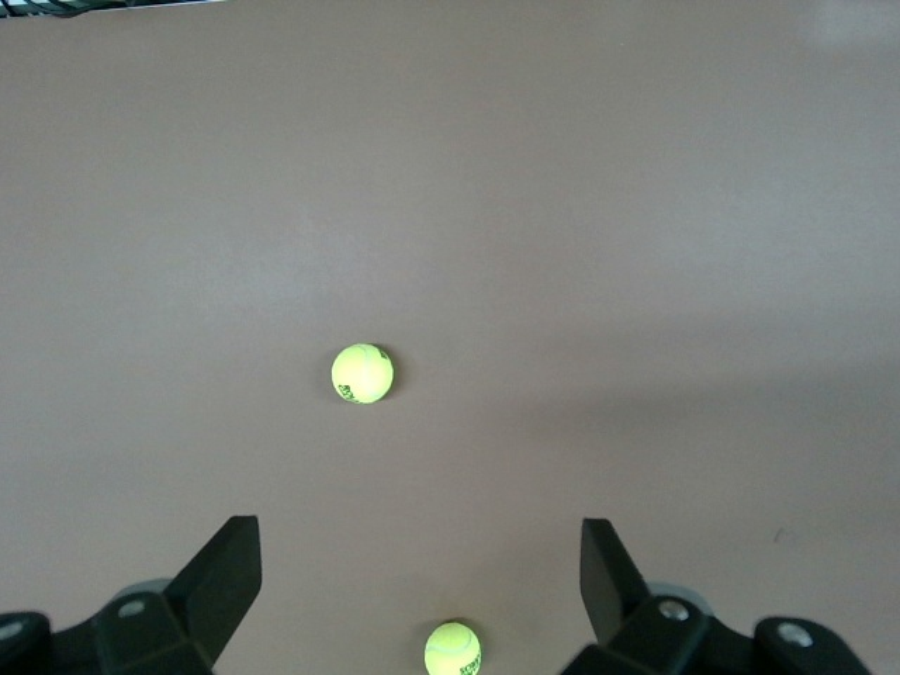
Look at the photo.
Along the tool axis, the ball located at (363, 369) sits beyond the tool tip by 43 cm.
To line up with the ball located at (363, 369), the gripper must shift left.
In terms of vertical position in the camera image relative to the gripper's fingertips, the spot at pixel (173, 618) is further down.
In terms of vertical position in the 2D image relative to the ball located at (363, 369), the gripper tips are further down.
